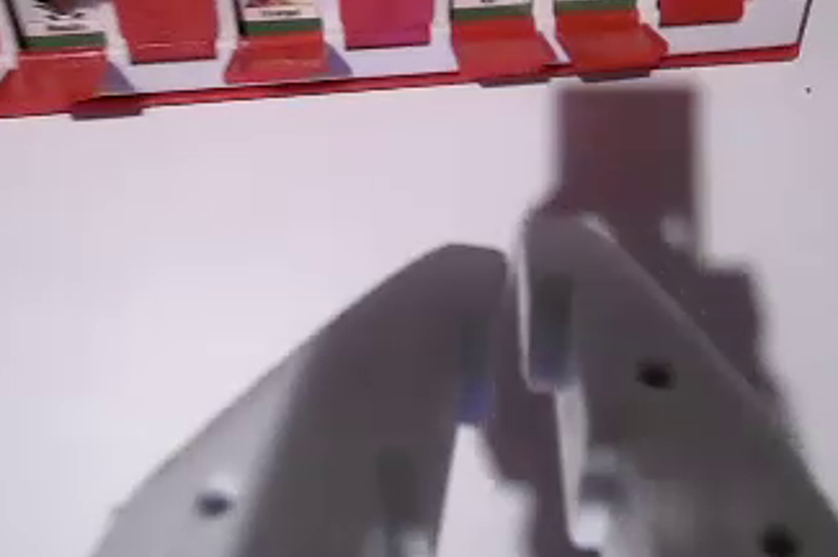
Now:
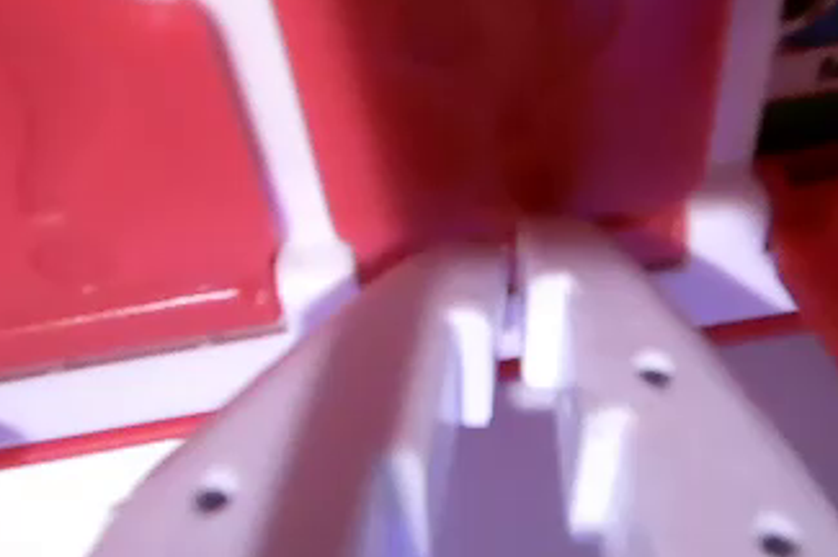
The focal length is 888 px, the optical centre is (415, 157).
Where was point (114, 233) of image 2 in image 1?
[395, 5]
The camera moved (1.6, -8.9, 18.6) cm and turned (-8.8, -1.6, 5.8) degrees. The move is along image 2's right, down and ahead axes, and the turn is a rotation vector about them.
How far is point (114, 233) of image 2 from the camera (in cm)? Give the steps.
Match in image 1: (395, 5)
Lens distortion: small
With the camera's turn undone = (395, 5) rotated by (8.8, 1.6, -5.8) degrees = (397, -138)
Shift in y = -138 - 233 = -371 px
Pixels from centre = -138 - 157 = -295 px
Depth = (focal length * move down - pixels from centre * move ahead) / shift = (888 * (-8.9) - (-295) * 18.6) / (-371) = (-7903.2 - (-5487)) / (-371) = -2416.2 / (-371) = 6.5 cm
